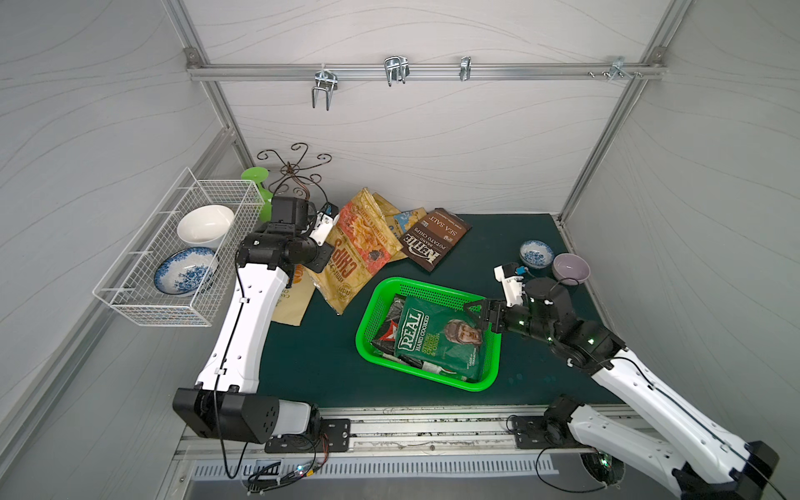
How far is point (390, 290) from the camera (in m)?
0.937
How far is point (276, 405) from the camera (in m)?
0.463
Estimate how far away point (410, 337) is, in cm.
86.4
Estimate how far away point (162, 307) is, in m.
0.549
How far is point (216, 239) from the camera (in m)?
0.661
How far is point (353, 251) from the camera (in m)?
0.852
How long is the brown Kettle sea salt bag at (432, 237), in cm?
27.9
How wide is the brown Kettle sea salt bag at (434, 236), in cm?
17.5
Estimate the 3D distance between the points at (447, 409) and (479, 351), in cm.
17.5
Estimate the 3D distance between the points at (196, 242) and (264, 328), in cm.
34.2
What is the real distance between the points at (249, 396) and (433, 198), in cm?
96.6
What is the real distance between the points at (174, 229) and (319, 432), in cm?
57.9
